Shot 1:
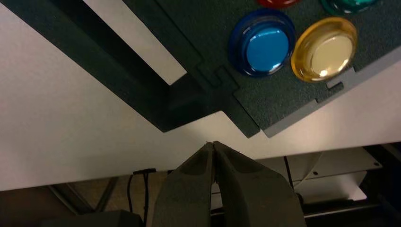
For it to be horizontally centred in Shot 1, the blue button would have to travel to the left.
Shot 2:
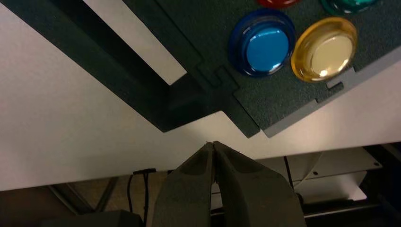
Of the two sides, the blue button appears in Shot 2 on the right.
